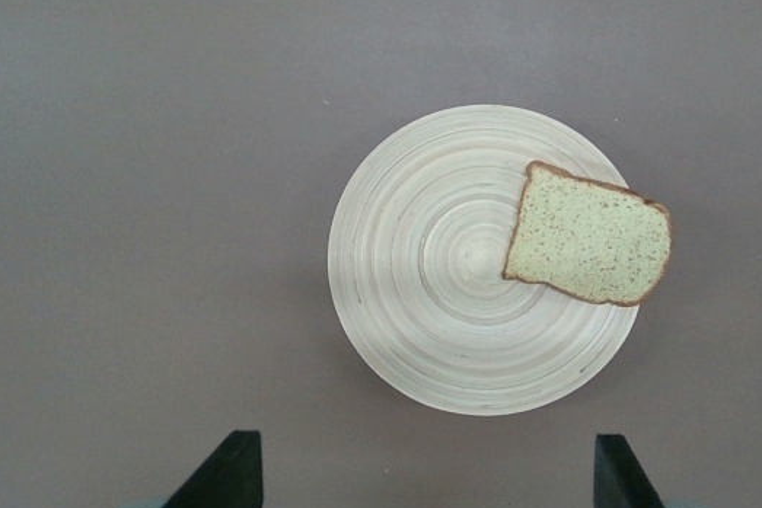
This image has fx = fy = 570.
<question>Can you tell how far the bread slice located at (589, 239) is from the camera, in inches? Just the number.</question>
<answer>20.3</answer>
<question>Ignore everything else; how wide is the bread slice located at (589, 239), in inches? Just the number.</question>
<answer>5.4</answer>
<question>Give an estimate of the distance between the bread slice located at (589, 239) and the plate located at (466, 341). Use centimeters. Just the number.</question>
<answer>15.9</answer>
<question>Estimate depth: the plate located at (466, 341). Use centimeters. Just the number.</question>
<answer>56.5</answer>
